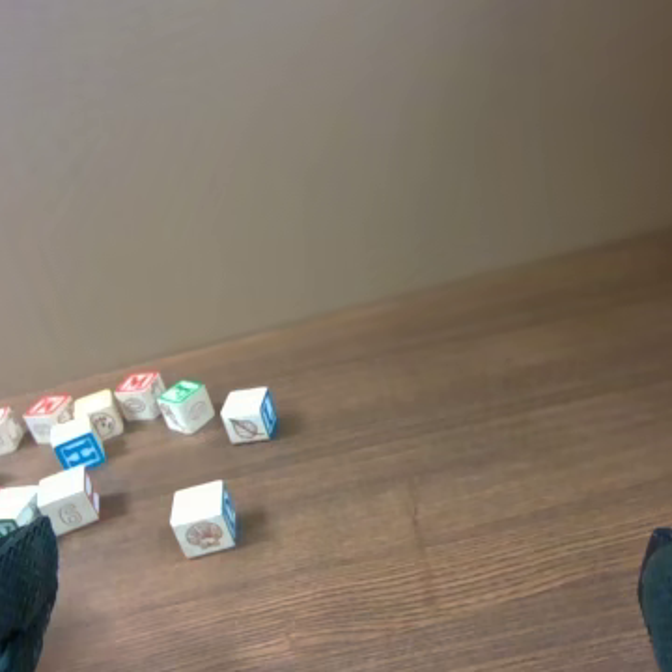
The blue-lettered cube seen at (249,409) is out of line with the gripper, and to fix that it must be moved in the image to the right.
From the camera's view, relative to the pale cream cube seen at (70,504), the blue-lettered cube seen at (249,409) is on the right.
